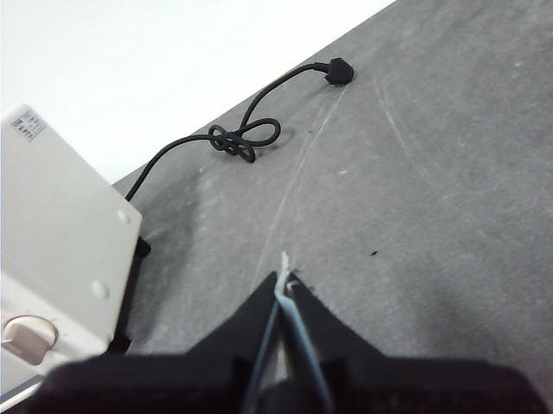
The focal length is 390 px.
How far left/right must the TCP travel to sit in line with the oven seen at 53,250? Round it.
19 cm to the left
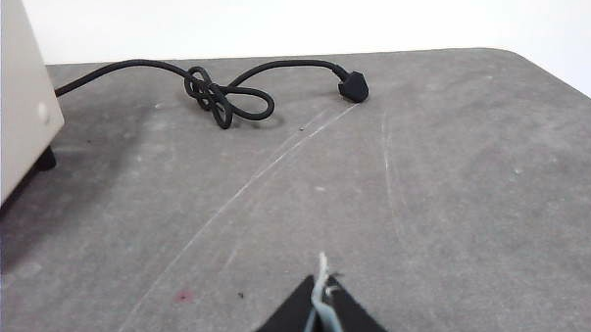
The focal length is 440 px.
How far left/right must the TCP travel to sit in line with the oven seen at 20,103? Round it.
24 cm to the left
